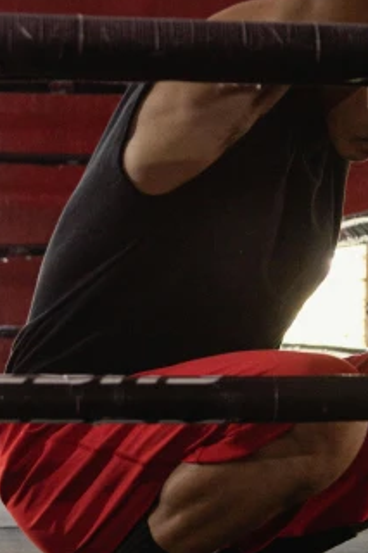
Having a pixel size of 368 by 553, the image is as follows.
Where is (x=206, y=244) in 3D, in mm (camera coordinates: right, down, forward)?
(23, -32, 1089)

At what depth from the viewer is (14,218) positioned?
4.73 metres

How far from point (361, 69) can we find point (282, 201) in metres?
0.44

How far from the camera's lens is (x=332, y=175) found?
4.11 ft

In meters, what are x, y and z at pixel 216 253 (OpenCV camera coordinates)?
(0.03, -0.02, 1.10)

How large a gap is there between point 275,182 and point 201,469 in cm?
32

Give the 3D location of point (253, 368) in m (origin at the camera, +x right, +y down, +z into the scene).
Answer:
(0.07, 0.09, 1.01)

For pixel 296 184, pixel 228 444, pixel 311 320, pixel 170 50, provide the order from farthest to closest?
pixel 311 320
pixel 296 184
pixel 228 444
pixel 170 50

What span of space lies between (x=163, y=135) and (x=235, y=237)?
0.16m

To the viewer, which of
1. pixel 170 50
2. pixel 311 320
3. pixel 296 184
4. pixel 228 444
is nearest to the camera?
pixel 170 50

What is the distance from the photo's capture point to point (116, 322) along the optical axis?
1101 millimetres

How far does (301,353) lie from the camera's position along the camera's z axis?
1021 mm

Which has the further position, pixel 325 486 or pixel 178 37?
pixel 325 486

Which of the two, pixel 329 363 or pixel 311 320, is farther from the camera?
pixel 311 320

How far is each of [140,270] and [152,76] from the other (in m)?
0.38

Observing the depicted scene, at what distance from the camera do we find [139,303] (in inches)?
43.1

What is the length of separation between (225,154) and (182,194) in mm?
68

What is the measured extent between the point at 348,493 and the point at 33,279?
11.9 ft

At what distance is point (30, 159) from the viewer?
281 cm

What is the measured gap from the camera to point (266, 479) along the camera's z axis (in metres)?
1.00

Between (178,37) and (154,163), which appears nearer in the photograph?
(178,37)

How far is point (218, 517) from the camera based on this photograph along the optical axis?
1.01 m

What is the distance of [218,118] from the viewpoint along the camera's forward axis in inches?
38.4
